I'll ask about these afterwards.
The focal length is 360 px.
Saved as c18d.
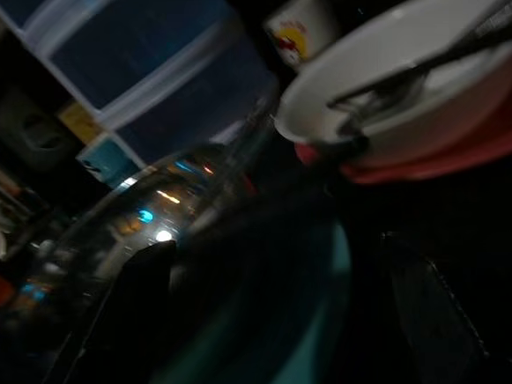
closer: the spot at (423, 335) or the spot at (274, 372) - the spot at (423, 335)
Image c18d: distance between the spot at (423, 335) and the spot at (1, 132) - 66.2 centimeters
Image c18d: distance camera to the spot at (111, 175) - 57.4 centimeters
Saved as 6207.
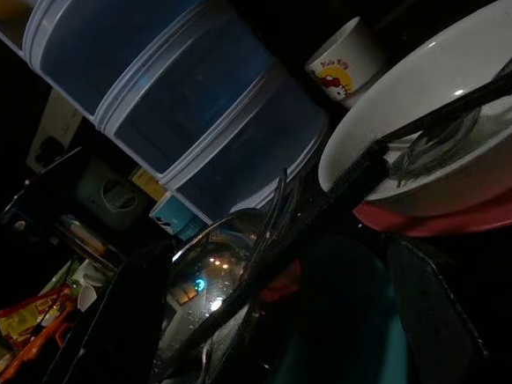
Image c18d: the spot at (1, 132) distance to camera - 55.4 centimeters
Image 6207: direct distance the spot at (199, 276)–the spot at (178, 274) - 2.2 centimeters
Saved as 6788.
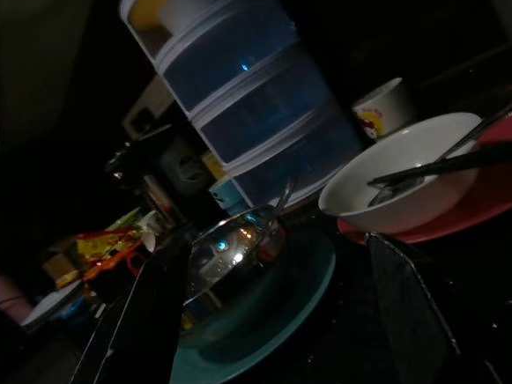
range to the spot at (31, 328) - 105.4 centimeters
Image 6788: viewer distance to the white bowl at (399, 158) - 39.0 centimeters
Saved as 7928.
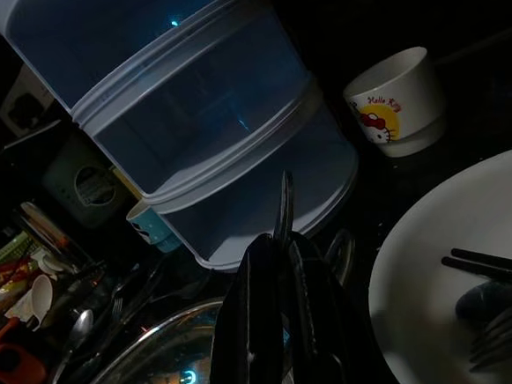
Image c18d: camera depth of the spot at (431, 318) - 7.5 centimeters
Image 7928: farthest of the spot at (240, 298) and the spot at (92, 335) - the spot at (92, 335)
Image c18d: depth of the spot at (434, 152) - 17.7 centimeters
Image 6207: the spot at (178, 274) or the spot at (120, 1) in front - the spot at (178, 274)
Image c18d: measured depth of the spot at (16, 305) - 20.3 centimeters
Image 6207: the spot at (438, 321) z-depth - 7.6 centimeters
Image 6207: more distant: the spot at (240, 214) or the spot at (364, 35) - the spot at (364, 35)
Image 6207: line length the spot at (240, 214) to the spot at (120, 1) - 29.7 centimeters
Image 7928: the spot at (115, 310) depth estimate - 46.2 centimeters
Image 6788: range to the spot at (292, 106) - 56.6 centimeters
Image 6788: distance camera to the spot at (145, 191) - 82.3 centimeters
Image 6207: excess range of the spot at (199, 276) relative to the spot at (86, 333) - 15.0 centimeters
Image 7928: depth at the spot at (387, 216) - 30.3 centimeters
